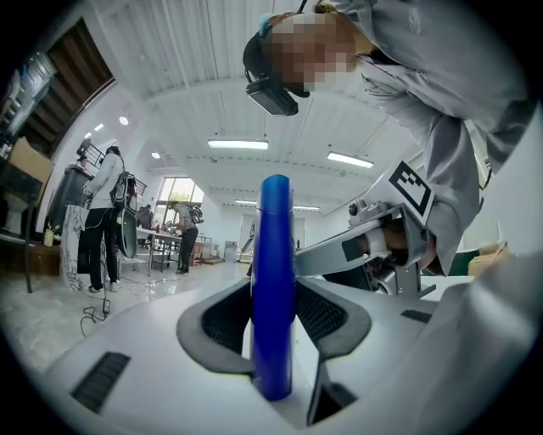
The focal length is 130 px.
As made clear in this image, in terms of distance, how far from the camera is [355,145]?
2.292 metres

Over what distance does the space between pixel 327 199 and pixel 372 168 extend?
2.189 meters

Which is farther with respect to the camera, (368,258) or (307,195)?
(307,195)

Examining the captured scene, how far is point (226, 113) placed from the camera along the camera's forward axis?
185.1 cm

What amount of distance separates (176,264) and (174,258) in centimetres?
30.0

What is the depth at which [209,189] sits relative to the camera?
15.029 ft

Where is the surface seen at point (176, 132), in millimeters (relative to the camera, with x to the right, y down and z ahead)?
(-2047, -1839, 2105)

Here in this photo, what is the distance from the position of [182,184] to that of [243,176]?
361.2 cm

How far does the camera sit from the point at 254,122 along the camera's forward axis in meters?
2.063

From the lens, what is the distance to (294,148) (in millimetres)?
2648

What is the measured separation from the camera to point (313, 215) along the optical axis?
213.23 inches

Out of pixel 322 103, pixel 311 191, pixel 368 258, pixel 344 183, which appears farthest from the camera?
pixel 311 191

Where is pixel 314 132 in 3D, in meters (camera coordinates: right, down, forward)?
(0.844, -1.647, 2.188)

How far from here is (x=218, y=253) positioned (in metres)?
4.942

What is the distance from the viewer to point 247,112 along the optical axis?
1852 millimetres

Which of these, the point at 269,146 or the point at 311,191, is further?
the point at 311,191

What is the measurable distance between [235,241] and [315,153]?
4263 mm
